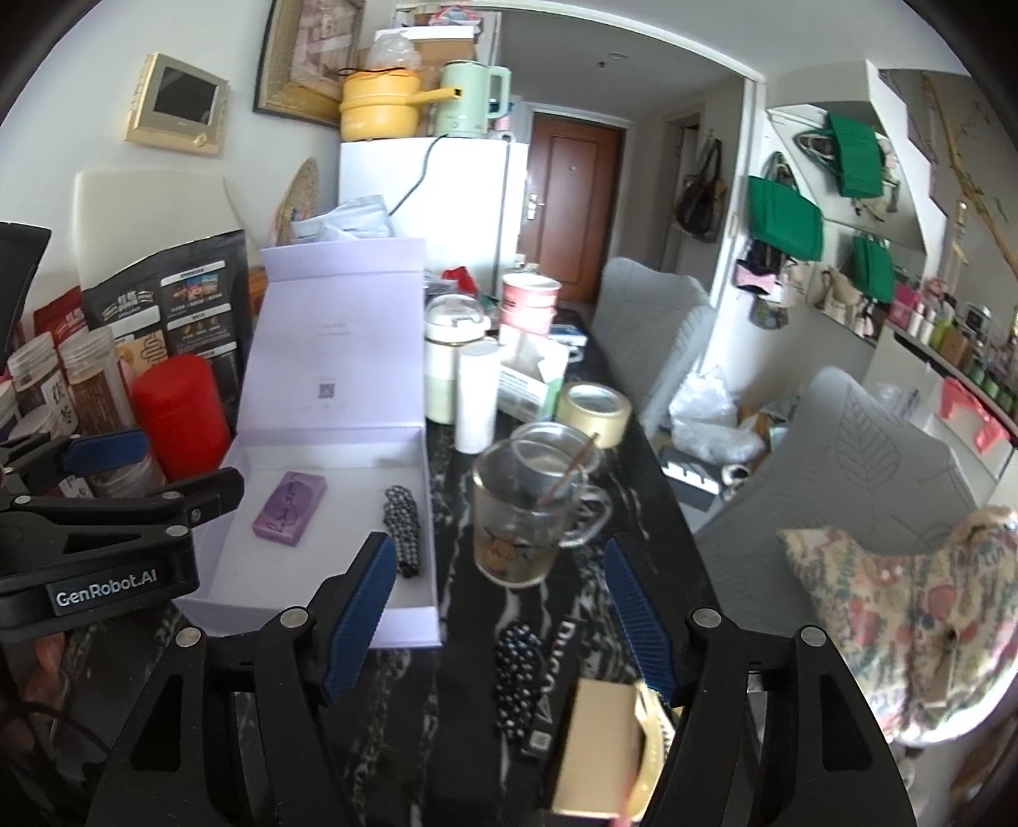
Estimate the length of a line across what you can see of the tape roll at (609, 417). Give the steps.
Real size ~ 9.7 cm
Edges: (559, 400), (625, 425)
Size in pixels = sqrt((625 - 559)**2 + (425 - 400)**2) = 71 px
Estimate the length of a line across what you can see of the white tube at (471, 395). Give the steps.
Real size ~ 4.7 cm
Edges: (457, 395), (497, 397)
Size in pixels = sqrt((497 - 457)**2 + (397 - 395)**2) = 40 px
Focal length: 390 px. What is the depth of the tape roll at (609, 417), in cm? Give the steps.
Depth = focal length * real size / size in pixels = 390 * 9.7 / 71 = 53.3 cm
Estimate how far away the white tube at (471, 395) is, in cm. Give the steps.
Depth = focal length * real size / size in pixels = 390 * 4.7 / 40 = 45.8 cm
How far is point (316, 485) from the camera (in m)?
0.38
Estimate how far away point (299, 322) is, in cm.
43.4
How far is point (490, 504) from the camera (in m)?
0.27
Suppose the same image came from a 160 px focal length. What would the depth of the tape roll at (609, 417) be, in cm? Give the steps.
Depth = focal length * real size / size in pixels = 160 * 9.7 / 71 = 21.9 cm
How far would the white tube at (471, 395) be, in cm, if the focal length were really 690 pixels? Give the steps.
Depth = focal length * real size / size in pixels = 690 * 4.7 / 40 = 81.1 cm
